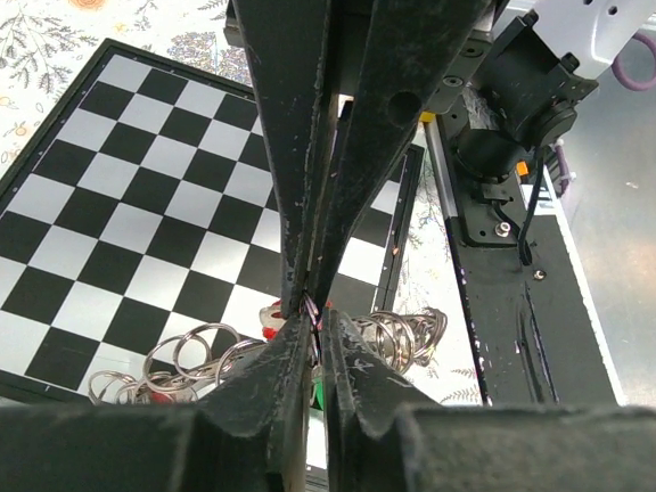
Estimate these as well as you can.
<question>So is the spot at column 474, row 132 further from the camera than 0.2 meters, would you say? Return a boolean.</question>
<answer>True</answer>
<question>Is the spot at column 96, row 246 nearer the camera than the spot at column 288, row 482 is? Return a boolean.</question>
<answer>False</answer>
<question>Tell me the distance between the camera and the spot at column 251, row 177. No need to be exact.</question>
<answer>Approx. 0.42 meters</answer>
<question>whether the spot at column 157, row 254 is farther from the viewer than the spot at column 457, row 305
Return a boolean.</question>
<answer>False</answer>
